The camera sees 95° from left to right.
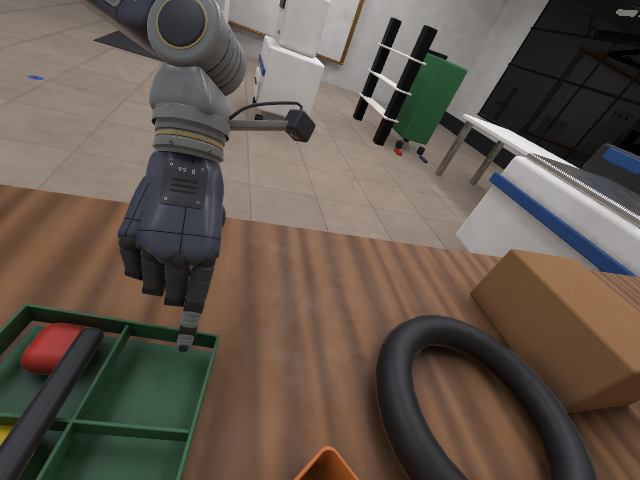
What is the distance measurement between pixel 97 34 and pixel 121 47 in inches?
22.12

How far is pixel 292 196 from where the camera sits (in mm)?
2547

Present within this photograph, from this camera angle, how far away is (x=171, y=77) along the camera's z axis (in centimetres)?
24.4

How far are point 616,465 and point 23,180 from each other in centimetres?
253.4

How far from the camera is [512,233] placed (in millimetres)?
2113

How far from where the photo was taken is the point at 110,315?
1.037ft

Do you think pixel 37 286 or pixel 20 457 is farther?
pixel 37 286

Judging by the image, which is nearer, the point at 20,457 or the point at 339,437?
the point at 20,457

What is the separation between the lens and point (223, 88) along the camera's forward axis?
287mm

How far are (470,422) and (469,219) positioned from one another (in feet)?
7.902

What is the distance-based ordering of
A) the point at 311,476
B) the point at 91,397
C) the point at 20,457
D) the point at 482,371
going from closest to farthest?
the point at 20,457 → the point at 91,397 → the point at 311,476 → the point at 482,371

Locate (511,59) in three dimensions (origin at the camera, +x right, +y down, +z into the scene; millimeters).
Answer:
(4478, -4221, 6892)

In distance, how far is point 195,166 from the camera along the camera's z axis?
0.833ft

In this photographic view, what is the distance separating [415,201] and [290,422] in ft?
10.958

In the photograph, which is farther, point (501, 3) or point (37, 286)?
point (501, 3)

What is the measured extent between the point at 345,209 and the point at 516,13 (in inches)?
311.49

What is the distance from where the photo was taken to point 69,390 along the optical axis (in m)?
0.220

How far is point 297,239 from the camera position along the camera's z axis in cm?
52.7

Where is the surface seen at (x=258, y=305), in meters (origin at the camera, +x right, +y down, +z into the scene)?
(-0.081, 0.086, 0.389)

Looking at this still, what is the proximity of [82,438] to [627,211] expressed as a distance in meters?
2.305

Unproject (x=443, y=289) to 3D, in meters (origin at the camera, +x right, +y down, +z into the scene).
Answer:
(0.233, 0.093, 0.556)

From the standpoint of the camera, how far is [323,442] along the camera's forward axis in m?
0.289

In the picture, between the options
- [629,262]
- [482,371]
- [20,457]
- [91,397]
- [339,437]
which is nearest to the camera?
[20,457]
